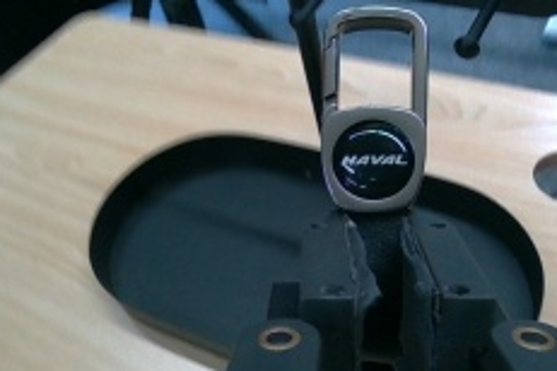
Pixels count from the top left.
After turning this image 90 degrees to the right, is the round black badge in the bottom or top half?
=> bottom
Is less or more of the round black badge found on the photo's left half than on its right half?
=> less
